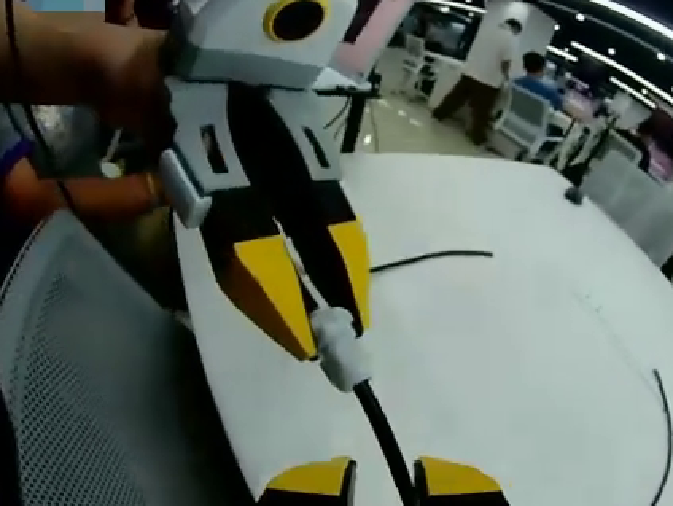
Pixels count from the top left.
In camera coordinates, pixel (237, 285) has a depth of 11.8 centimeters.
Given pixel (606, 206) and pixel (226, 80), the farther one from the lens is pixel (606, 206).
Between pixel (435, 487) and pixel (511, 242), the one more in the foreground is pixel (435, 487).
